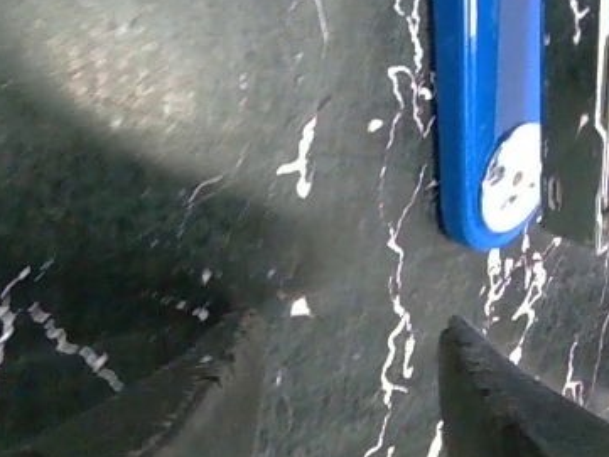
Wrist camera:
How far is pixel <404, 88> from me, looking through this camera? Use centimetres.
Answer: From where the picture was taken, pixel <404, 88> is about 15.5 centimetres away.
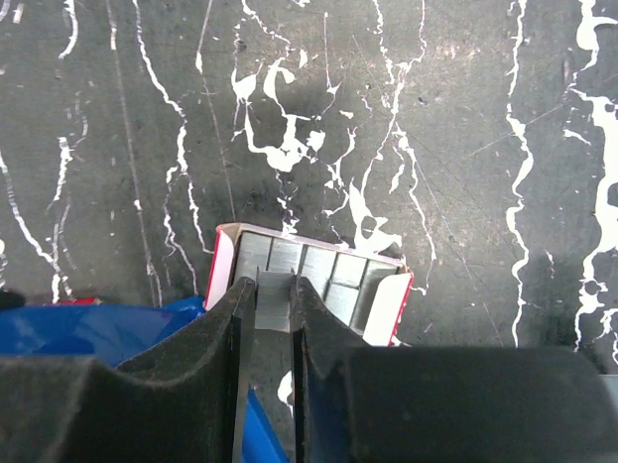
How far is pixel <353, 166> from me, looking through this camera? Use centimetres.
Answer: From where the picture was taken, pixel <353, 166> is about 17.3 centimetres away.
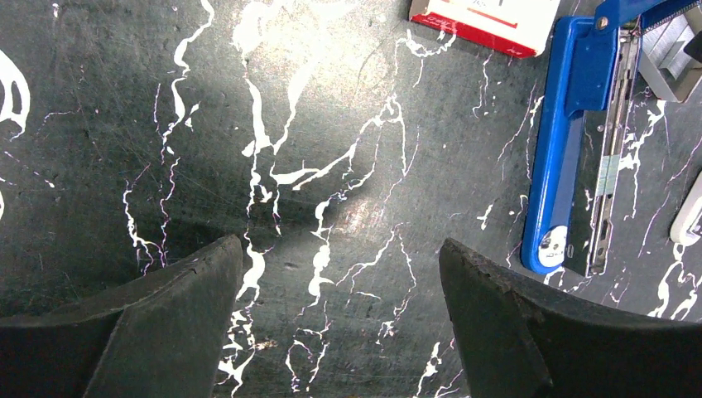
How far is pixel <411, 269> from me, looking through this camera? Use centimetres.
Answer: From where the picture was taken, pixel <411, 269> is about 20.6 centimetres away.
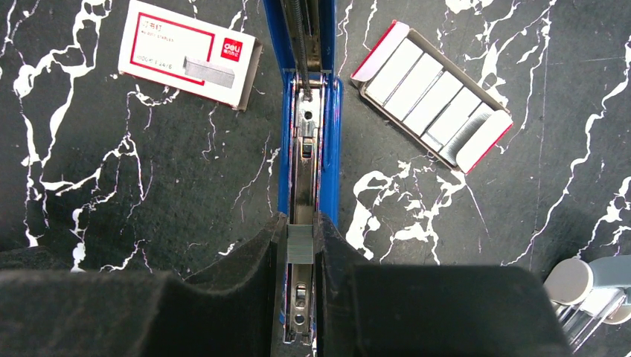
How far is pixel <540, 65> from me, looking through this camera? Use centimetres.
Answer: From where the picture was taken, pixel <540, 65> is about 16.8 centimetres away.
